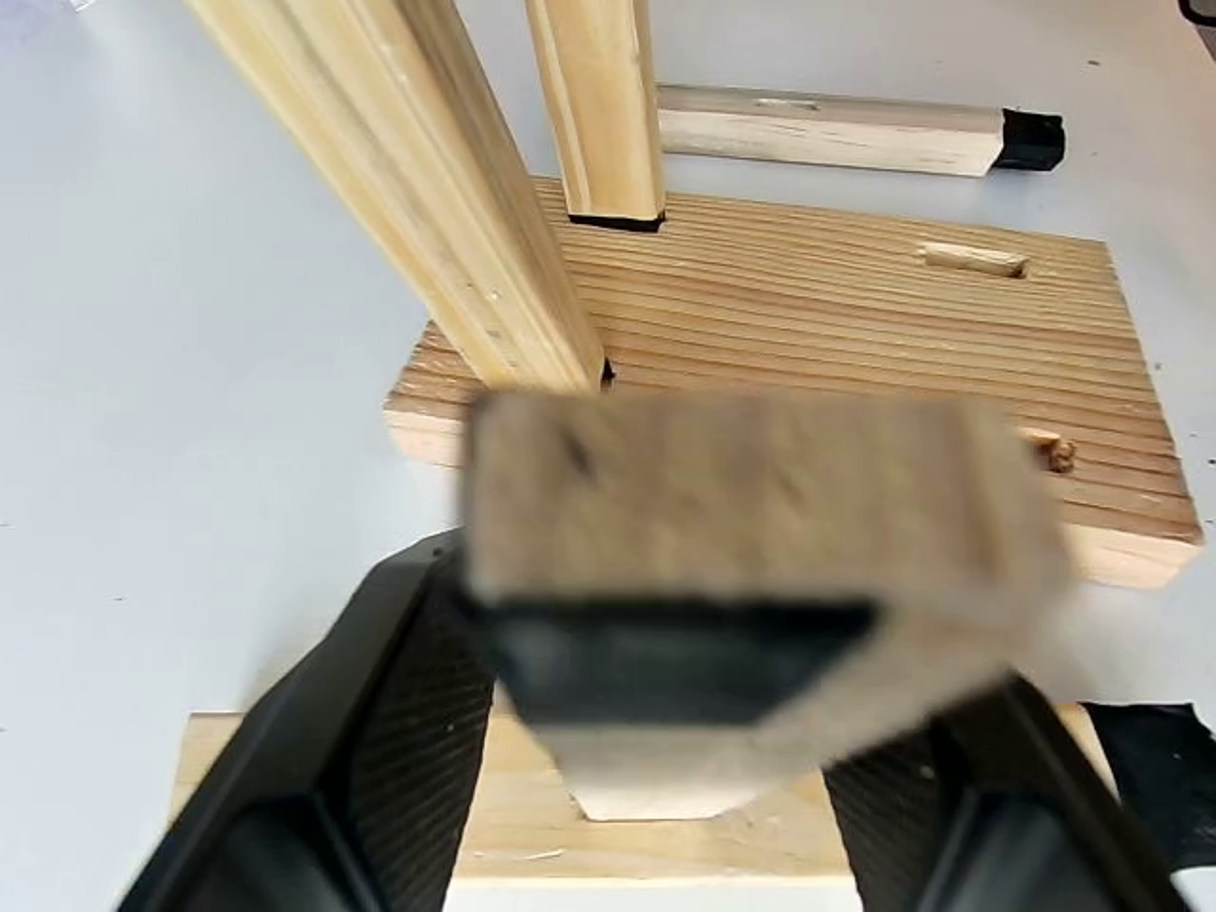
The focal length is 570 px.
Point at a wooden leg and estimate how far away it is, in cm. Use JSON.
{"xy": [377, 84], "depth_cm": 9.0}
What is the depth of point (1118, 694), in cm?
15.3
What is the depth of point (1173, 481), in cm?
16.1
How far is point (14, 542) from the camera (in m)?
0.178
